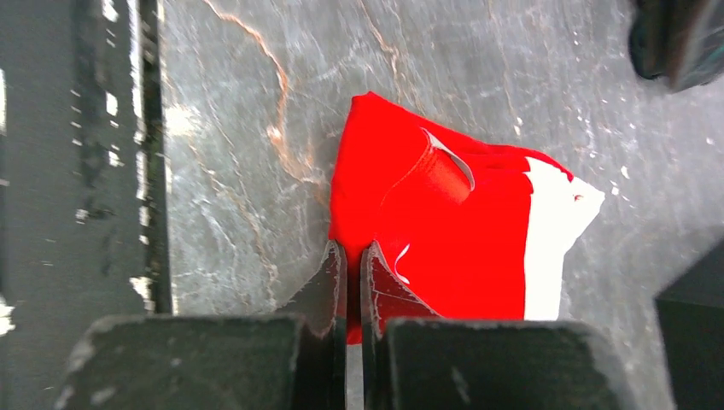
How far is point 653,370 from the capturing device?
0.321 metres

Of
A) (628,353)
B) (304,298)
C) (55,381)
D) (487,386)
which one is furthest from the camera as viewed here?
(628,353)

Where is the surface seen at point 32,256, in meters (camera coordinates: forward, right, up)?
(0.118, -0.106, -0.016)

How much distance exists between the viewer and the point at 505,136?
23.8 centimetres

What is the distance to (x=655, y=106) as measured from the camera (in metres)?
0.353

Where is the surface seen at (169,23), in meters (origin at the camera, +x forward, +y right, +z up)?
(0.142, -0.074, 0.071)

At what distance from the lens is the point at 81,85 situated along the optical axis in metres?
0.127

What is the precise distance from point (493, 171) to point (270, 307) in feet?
0.410

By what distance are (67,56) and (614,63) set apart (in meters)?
0.380

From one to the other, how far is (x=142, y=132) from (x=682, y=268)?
0.469 m

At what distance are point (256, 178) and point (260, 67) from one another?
0.160 feet

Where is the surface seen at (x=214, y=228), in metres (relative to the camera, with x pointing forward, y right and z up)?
(0.147, -0.058, -0.009)

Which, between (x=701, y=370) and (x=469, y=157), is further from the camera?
(x=701, y=370)

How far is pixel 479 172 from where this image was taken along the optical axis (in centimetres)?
18.1

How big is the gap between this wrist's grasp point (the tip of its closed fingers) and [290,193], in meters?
0.039

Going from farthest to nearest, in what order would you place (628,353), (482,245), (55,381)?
(628,353) → (482,245) → (55,381)

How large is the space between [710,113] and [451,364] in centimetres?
57.1

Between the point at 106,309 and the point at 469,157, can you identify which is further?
the point at 469,157

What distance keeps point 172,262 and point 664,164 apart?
16.98 inches

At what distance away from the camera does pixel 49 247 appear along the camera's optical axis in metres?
0.120

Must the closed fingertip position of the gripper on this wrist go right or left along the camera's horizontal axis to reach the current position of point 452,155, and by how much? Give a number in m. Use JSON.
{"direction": "right", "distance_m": 0.043}

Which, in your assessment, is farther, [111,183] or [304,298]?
[111,183]

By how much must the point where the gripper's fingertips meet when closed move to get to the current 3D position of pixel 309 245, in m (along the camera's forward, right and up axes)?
(0.017, -0.021, -0.001)

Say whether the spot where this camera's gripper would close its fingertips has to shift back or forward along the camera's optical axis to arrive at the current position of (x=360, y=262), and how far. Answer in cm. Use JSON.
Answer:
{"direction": "back", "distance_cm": 3.0}

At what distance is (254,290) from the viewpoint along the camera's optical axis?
0.502 ft

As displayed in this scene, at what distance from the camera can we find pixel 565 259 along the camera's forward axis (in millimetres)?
264

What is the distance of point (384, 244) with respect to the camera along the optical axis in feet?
0.503
